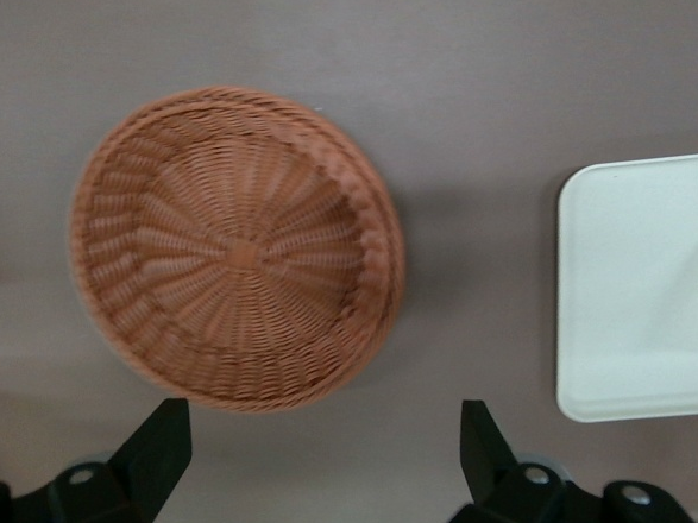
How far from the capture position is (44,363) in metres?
0.507

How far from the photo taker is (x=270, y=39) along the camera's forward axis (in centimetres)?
39.8

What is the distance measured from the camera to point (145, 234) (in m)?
0.443

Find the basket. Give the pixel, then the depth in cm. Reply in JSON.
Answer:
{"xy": [236, 246], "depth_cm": 44.2}

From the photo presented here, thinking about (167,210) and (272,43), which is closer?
(272,43)

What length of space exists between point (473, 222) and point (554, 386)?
0.198 metres

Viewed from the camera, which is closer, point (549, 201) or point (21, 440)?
point (549, 201)

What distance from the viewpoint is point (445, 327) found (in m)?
0.463

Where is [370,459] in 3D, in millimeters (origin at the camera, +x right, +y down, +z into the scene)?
(24, 221, 514)

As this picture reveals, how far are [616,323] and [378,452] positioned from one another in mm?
284

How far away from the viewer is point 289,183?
16.49 inches

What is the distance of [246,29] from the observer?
15.62 inches

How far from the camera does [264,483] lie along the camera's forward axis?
534mm

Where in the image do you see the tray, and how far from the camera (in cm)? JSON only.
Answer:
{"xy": [647, 289], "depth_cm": 43.5}

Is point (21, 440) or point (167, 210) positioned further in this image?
point (21, 440)

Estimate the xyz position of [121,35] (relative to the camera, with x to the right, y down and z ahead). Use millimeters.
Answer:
(-198, -198, 406)

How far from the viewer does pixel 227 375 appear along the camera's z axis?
459 mm

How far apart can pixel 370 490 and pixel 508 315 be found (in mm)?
258

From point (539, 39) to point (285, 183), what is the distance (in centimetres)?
25.0
